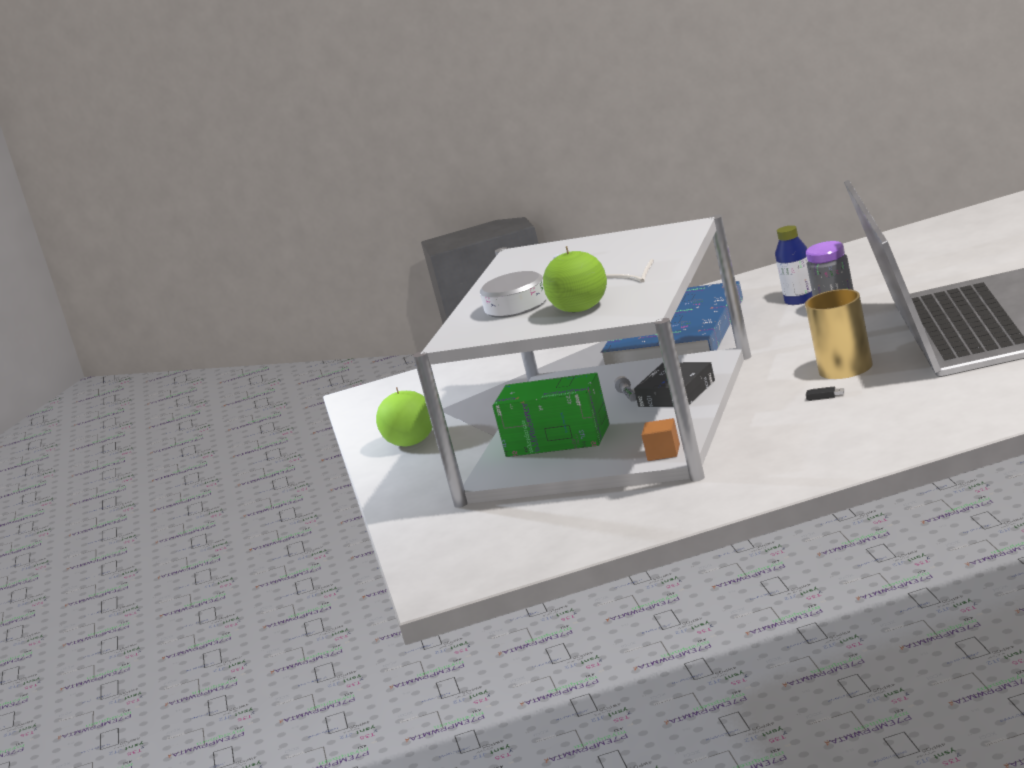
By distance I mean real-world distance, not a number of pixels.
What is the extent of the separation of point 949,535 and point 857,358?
5.353 feet

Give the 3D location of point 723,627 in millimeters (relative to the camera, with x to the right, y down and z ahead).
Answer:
(432, 497, 4076)

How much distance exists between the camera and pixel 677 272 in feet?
8.514

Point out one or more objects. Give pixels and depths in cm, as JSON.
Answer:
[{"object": "bolt", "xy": [624, 387], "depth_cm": 276.8}, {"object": "can", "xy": [513, 294], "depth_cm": 257.3}]

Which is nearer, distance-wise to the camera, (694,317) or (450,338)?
(450,338)

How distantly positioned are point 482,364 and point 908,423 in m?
0.811

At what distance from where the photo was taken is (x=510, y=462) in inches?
104.61

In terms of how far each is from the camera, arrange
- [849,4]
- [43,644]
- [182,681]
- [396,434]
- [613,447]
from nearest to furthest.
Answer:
1. [613,447]
2. [396,434]
3. [182,681]
4. [43,644]
5. [849,4]

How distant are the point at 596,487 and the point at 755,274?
770mm

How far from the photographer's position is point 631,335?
2451 mm

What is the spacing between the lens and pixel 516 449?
2669 millimetres

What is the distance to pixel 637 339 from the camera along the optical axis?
116.10 inches

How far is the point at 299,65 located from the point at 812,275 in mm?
3296

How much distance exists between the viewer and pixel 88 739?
168.75 inches

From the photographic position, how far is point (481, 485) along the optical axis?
102.64 inches

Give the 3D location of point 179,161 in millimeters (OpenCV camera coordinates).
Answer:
(-1043, -698, 6263)

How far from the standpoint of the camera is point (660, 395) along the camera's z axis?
2.706 metres
